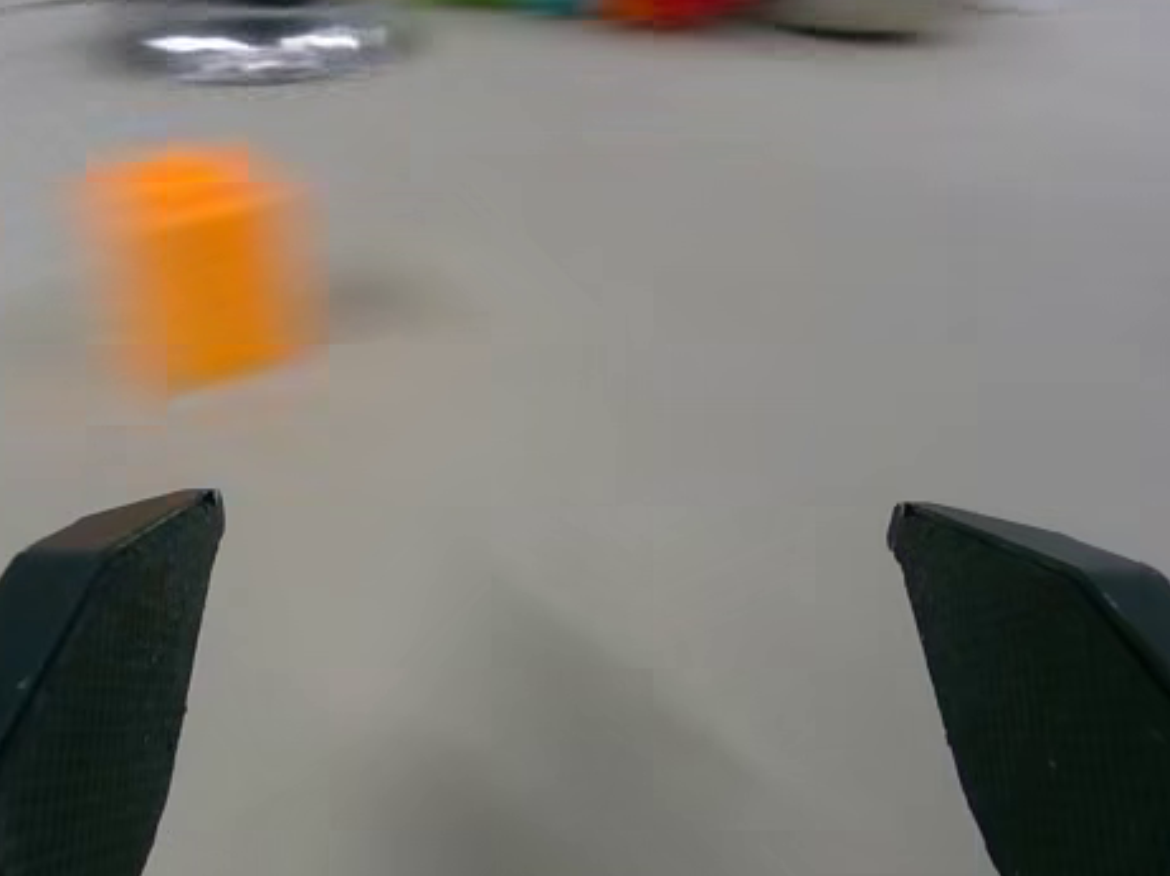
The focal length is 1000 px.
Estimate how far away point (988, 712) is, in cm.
8.4
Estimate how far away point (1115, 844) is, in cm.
6.8
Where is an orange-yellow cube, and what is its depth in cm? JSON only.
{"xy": [201, 267], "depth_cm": 21.3}
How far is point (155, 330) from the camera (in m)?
0.217
